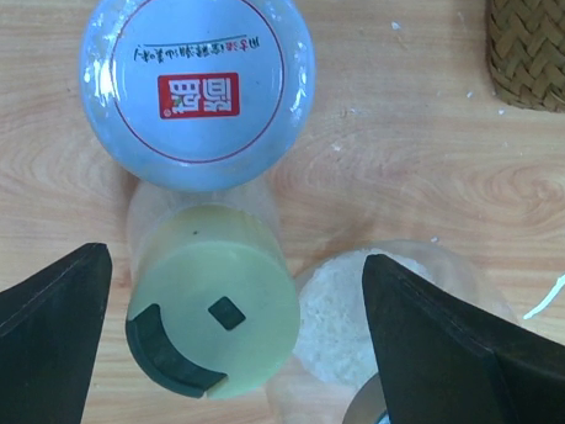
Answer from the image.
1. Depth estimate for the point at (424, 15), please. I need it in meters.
roughly 0.234 m
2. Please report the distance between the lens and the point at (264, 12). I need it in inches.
roughly 5.1 in
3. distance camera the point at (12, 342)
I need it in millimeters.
roughly 87 mm
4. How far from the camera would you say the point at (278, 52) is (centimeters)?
roughly 13.4 cm
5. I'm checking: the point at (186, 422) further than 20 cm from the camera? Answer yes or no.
yes
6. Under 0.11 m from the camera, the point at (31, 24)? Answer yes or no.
no
